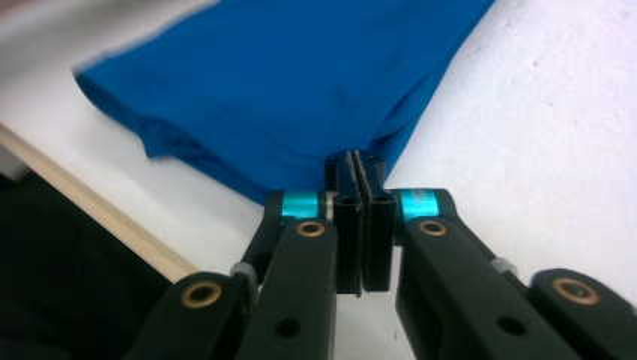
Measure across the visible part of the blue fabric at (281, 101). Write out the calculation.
Real size: about 18.0 cm
Edges: (92, 101), (427, 101)
Size in pixels = 427 - 92 = 335 px
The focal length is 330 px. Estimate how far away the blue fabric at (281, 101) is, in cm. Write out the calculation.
Depth = focal length * real size / size in pixels = 330 * 18.0 / 335 = 17.7 cm
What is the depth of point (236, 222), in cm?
14.2
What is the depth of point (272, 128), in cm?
16.2
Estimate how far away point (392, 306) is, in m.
0.12
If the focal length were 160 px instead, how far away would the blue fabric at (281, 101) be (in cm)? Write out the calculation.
Depth = focal length * real size / size in pixels = 160 * 18.0 / 335 = 8.6 cm
